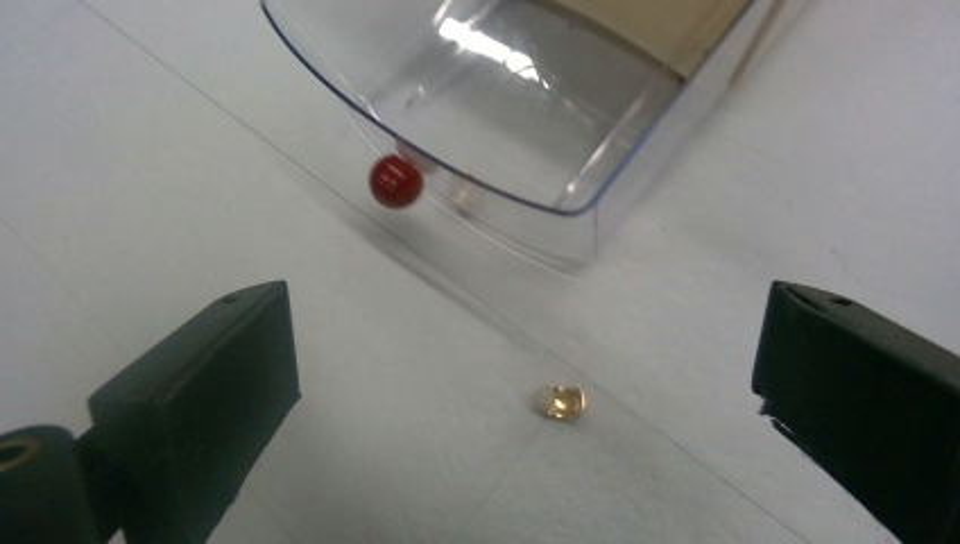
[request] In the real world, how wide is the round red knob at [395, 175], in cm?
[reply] About 1.6 centimeters, judging by the image.
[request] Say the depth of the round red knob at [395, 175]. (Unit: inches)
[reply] Around 5.9 inches.
